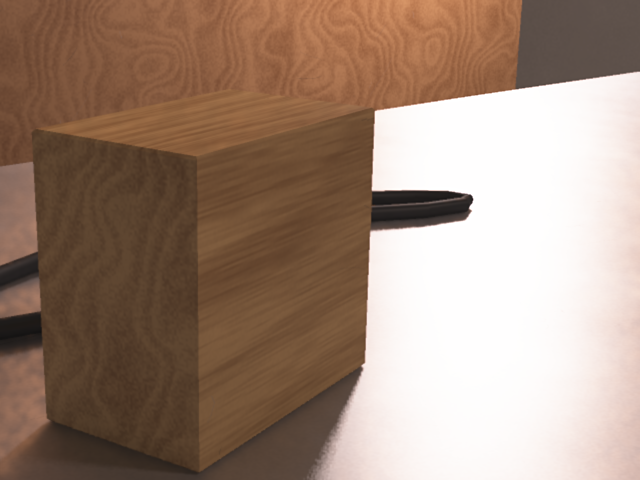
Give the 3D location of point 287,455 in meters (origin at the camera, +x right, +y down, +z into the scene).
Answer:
(-0.006, 0.042, 0.212)

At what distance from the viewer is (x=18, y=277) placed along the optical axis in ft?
0.998

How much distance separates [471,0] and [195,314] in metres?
0.873

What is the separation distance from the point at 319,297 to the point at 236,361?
0.030 metres

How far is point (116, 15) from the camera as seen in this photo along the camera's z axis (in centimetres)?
76.6

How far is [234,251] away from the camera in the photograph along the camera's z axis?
0.660ft

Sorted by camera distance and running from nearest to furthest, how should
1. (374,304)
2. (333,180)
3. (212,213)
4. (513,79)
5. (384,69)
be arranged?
(212,213)
(333,180)
(374,304)
(384,69)
(513,79)

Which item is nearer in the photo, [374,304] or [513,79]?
[374,304]

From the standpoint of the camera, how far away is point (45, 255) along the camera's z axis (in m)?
0.212

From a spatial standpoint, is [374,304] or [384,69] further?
[384,69]

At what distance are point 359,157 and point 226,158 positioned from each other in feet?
0.158

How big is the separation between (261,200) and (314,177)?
19mm

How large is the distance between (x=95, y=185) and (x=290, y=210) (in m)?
0.038

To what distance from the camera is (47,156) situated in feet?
0.674

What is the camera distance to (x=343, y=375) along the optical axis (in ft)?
0.808

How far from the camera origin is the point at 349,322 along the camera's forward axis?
24.4cm

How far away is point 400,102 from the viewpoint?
0.986 meters

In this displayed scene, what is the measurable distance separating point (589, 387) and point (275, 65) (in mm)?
659

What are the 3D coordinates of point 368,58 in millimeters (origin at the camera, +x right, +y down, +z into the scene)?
(42, -156, 945)

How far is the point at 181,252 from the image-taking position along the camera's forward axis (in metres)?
0.193

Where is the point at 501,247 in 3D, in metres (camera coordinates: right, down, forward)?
(0.057, 0.002, 0.347)

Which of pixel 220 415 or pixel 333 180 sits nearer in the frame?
pixel 220 415

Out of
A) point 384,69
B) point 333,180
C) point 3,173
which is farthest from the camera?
point 384,69
